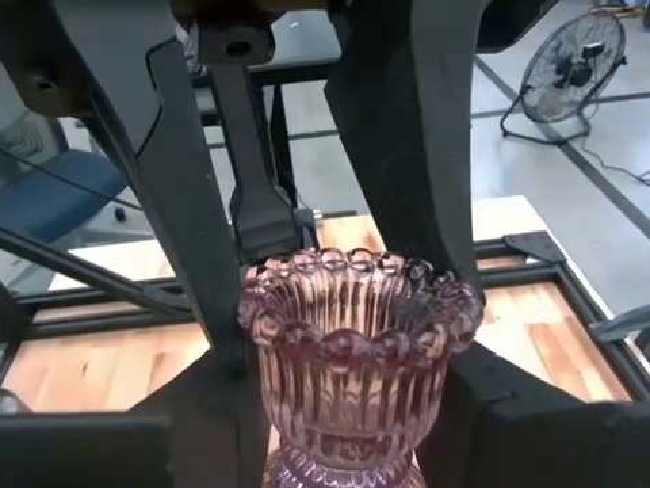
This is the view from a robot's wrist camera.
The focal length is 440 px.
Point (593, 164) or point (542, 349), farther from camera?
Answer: Point (593, 164)
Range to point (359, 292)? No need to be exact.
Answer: 9 centimetres
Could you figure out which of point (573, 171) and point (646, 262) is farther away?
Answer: Point (573, 171)
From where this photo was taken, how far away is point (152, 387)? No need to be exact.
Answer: 51 centimetres
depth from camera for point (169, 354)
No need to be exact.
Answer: 54 centimetres
